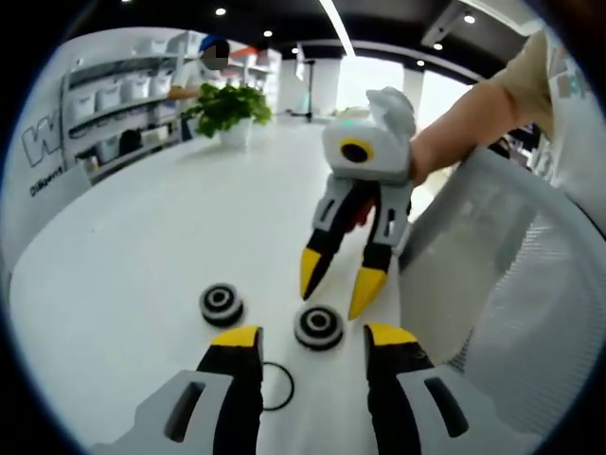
From where this photo was taken, how far away is the spot at column 464, row 169? Roughly is fine. 20 centimetres
Say the depth of the spot at column 146, row 285. Roughly is fine. 18 centimetres
Tell me the distance between the camera and the spot at column 216, row 163. Roughly is fine. 58 centimetres
Compare the depth of the spot at column 387, row 206 and the spot at column 433, row 127. Which is farther? the spot at column 433, row 127
